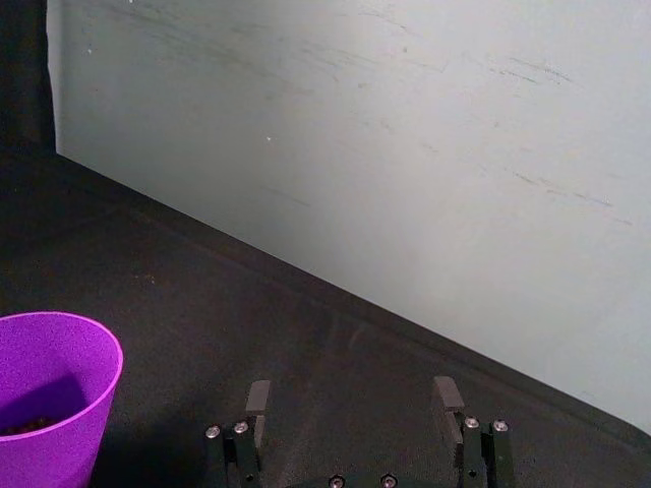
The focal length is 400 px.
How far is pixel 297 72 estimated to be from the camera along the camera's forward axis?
66.9 cm

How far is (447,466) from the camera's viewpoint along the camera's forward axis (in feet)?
0.917

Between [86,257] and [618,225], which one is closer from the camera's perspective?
[86,257]

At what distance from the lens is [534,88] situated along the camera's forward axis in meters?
0.572

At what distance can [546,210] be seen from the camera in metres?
0.626

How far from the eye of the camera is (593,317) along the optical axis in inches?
26.09

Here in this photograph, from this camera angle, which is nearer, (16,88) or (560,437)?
(560,437)

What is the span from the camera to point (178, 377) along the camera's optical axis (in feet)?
0.894

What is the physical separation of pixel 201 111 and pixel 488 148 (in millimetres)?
513

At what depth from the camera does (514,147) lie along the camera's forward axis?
608 millimetres

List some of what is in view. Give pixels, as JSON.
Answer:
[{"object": "mung beans", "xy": [31, 423]}]

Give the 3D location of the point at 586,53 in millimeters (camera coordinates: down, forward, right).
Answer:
(-260, 539, 355)

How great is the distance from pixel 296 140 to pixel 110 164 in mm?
444

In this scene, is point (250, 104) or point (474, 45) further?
point (250, 104)

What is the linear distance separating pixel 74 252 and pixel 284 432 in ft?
0.799

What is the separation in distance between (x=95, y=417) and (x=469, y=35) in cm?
63.3

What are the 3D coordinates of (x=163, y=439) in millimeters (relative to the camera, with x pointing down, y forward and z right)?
(114, 232, -95)

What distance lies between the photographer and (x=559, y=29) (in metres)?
0.539
